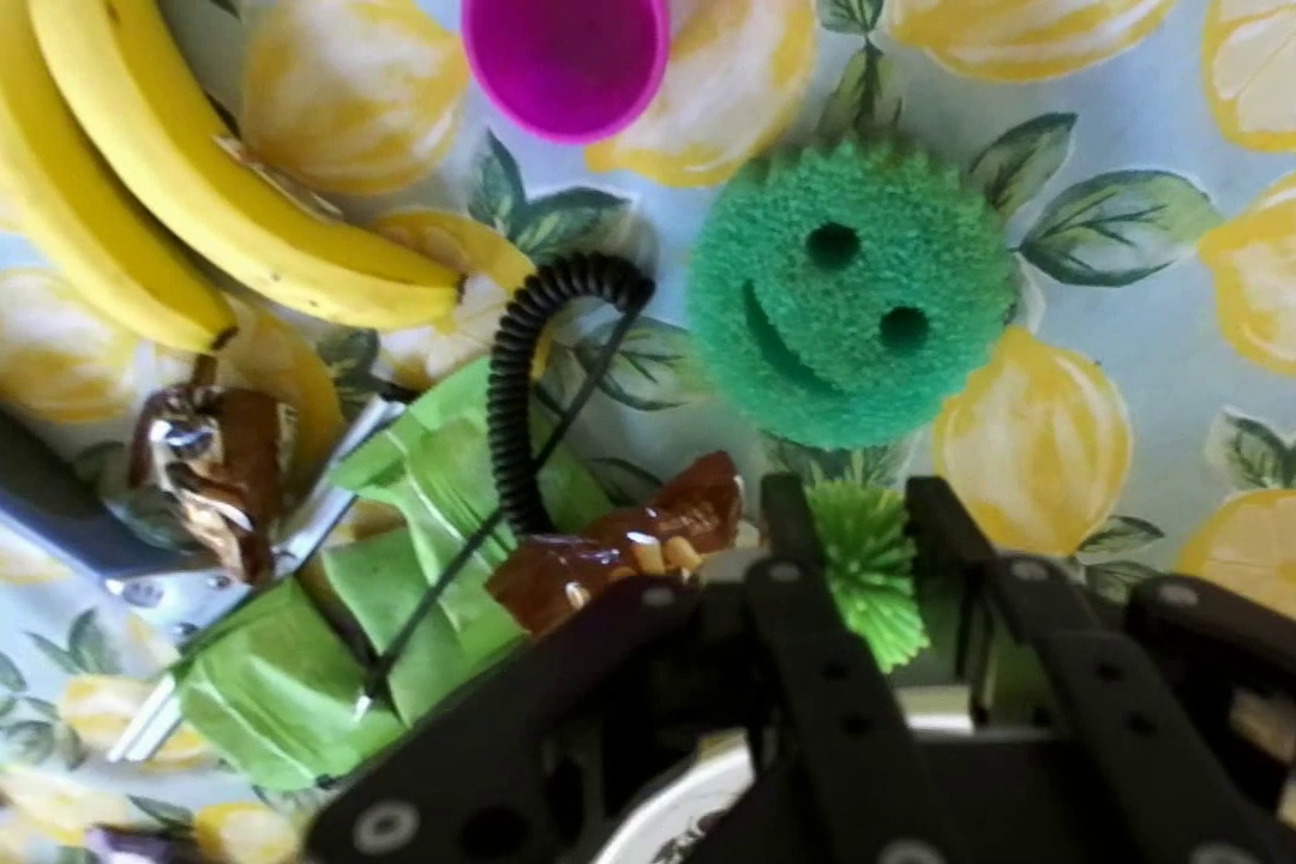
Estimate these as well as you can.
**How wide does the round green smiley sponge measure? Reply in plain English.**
The round green smiley sponge: about 98 mm.

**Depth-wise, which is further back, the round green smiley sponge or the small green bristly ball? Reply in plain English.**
The round green smiley sponge, it's more distant.

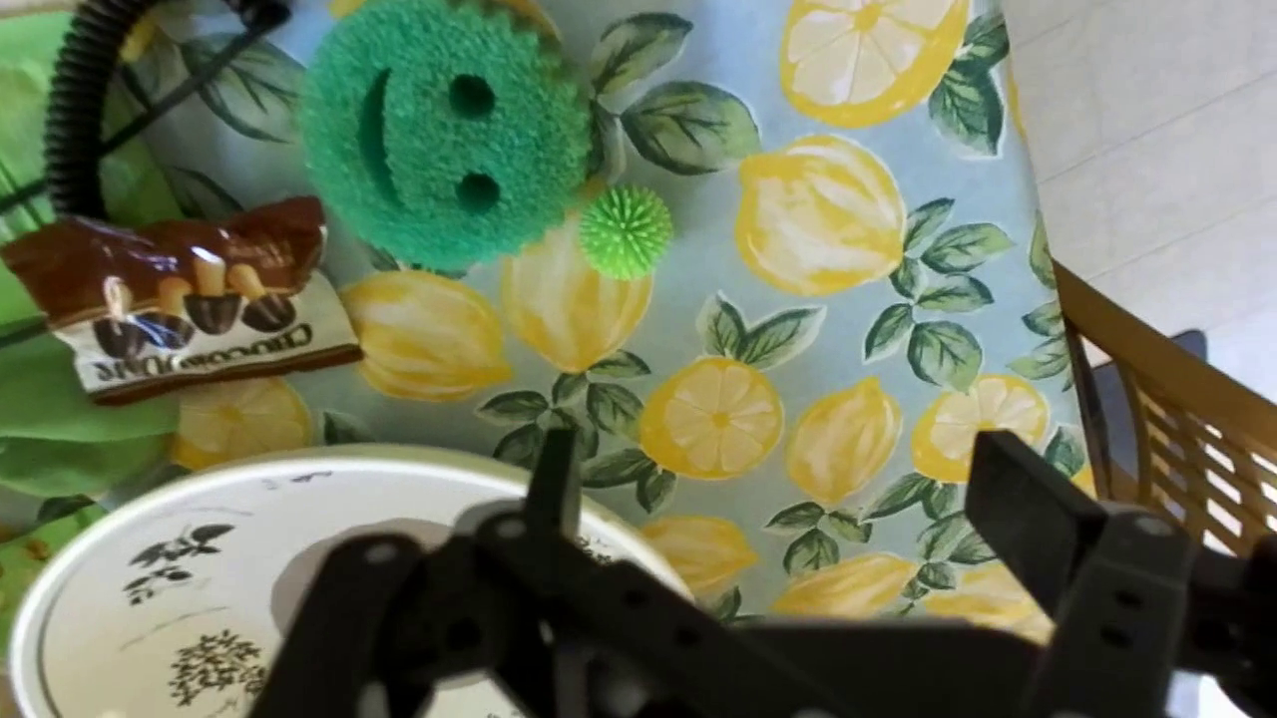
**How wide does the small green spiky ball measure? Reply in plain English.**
The small green spiky ball: about 38 mm.

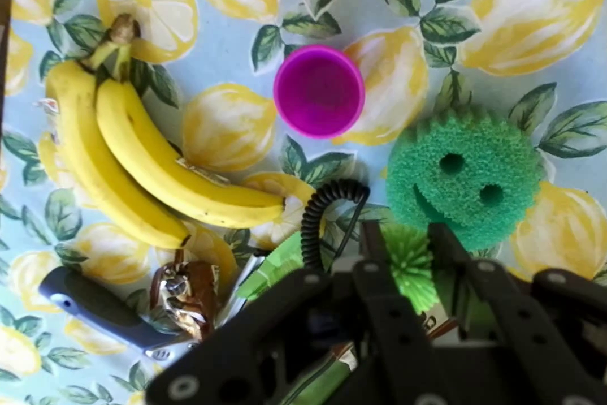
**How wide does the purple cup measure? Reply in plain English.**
The purple cup: about 60 mm.

